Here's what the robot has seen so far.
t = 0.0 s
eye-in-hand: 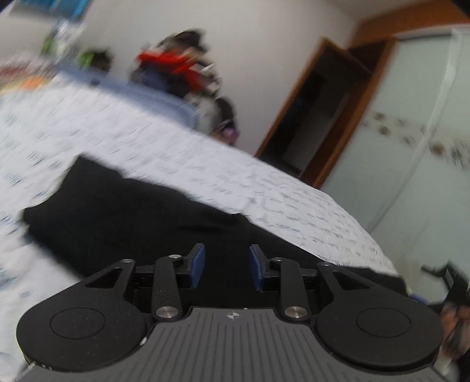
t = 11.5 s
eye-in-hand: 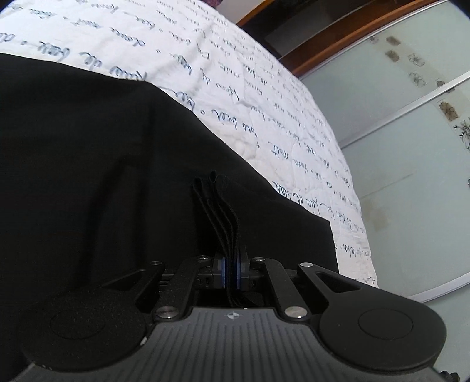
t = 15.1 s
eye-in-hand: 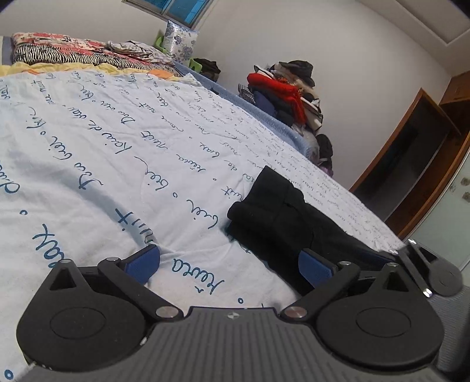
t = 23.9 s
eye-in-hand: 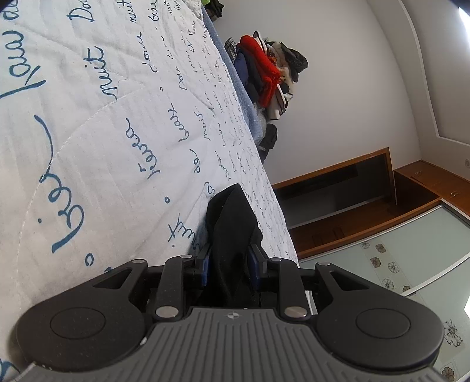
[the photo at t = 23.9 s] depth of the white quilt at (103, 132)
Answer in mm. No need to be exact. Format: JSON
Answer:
{"answer_mm": 98}
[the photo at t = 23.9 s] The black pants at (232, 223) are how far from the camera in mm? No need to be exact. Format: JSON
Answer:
{"answer_mm": 164}
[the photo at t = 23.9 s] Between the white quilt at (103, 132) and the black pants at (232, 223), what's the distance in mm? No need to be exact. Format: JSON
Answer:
{"answer_mm": 110}
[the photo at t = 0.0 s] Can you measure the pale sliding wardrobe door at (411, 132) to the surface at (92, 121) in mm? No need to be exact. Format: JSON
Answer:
{"answer_mm": 1476}
